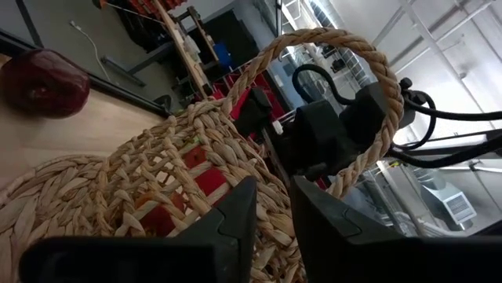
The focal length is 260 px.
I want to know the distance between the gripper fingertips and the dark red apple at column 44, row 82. 28.9 centimeters, roughly.
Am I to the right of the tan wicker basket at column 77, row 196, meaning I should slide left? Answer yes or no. Yes.
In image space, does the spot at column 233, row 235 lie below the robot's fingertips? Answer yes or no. Yes.
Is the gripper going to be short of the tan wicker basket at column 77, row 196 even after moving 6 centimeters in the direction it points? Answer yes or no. Yes.
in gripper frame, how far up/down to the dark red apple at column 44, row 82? The up/down move of the end effector in its own frame that lines it up with the dark red apple at column 44, row 82 is 2.5 centimeters up.
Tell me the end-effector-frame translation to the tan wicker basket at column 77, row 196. It's 20.1 centimeters left, 9.2 centimeters down and 13.9 centimeters forward in the gripper's frame.
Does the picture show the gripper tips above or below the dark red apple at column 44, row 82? In the picture, the gripper tips are below the dark red apple at column 44, row 82.
